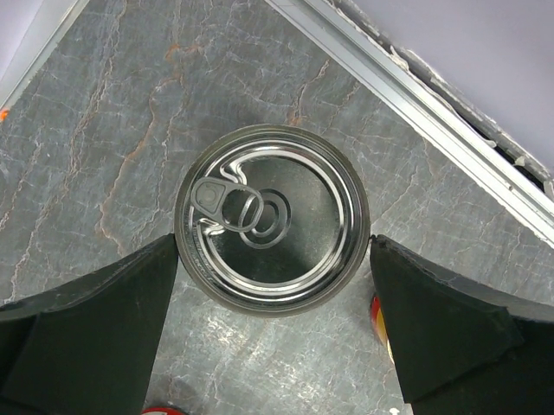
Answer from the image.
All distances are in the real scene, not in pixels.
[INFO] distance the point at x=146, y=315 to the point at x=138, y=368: 17mm
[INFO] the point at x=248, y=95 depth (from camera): 247mm
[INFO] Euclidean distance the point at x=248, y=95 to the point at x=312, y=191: 131mm
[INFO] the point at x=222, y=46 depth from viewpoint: 243mm
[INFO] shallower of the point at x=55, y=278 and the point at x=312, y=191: the point at x=312, y=191
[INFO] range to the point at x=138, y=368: 109mm
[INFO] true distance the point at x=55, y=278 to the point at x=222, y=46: 216mm
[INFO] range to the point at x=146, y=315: 115mm
